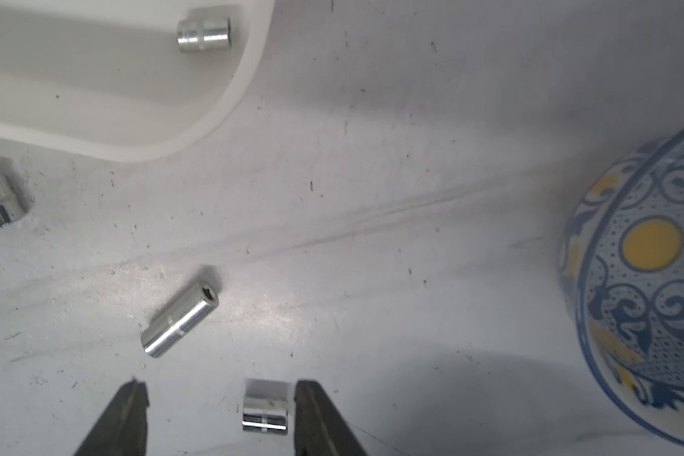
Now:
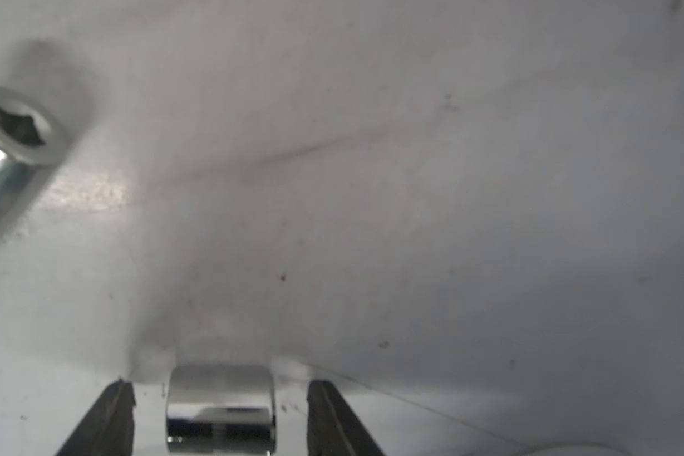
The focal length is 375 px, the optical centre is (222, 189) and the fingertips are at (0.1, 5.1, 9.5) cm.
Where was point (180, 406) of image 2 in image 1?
[250, 409]
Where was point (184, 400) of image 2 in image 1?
[251, 407]
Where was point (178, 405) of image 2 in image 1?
[249, 408]
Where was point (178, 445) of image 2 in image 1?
[247, 427]
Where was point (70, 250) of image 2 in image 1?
[209, 336]
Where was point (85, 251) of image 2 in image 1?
[215, 337]
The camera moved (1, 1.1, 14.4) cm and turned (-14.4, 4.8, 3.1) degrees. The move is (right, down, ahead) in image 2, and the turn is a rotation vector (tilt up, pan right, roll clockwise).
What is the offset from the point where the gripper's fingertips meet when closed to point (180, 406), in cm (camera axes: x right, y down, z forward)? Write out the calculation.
Same point in image 1: (250, 409)
Lens distortion: small, but non-square pixels can throw off triangulation
Depth by eye ≈ 9.0 cm
Right of the camera ≈ -1.0 cm
Down from the camera ≈ 4.9 cm
From the fingertips = (right, down, depth) − fingertips = (-1.0, 4.9, 9.0) − (0.1, 5.1, 9.5) = (-1.1, -0.2, -0.5) cm
If I closed now, would that point be between the fingertips? yes
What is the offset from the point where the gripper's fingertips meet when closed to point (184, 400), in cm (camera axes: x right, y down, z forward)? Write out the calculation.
Same point in image 1: (251, 407)
Lens distortion: small, but non-square pixels can throw off triangulation
Depth by eye ≈ 9.1 cm
Right of the camera ≈ -0.9 cm
Down from the camera ≈ 4.8 cm
From the fingertips = (right, down, depth) − fingertips = (-0.9, 4.8, 9.1) − (0.1, 5.1, 9.5) = (-1.0, -0.3, -0.4) cm
If I closed now, would that point be between the fingertips? yes
